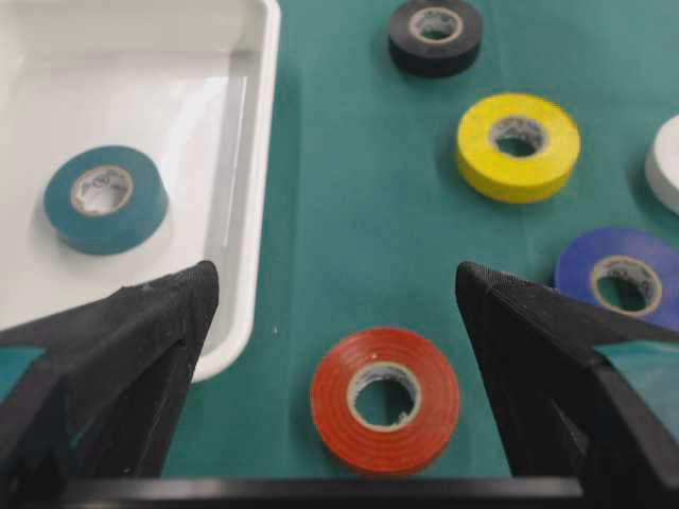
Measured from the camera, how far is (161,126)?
1.521ft

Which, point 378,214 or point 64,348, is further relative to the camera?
point 378,214

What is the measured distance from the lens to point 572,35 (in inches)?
19.31

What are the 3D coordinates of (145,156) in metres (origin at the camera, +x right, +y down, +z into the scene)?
(-0.115, -0.058, 0.422)

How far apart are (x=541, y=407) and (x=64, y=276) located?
33.8cm

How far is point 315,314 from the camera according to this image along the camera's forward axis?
1.256ft

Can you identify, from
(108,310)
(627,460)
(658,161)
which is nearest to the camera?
(627,460)

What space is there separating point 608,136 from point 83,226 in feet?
1.101

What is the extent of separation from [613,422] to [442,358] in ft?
0.849

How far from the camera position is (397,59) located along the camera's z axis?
480 millimetres

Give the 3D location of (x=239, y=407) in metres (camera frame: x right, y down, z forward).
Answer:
(-0.048, 0.083, 0.356)

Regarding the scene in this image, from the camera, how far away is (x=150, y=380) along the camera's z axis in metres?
0.137

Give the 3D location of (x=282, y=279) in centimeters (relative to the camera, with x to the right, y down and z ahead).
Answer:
(-2.7, 1.7, 39.6)

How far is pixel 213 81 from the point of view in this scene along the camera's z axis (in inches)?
19.09

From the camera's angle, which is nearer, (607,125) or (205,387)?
(205,387)

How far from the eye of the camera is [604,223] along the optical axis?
0.405 metres

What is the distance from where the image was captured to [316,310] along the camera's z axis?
38.4 cm

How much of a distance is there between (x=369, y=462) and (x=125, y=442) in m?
0.212

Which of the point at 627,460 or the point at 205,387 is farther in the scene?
the point at 205,387

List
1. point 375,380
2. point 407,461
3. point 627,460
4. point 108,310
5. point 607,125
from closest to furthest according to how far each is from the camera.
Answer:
point 627,460 < point 108,310 < point 407,461 < point 375,380 < point 607,125

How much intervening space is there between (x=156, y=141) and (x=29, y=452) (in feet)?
1.278

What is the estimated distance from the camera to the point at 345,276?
395 mm

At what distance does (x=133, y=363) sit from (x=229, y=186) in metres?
0.328
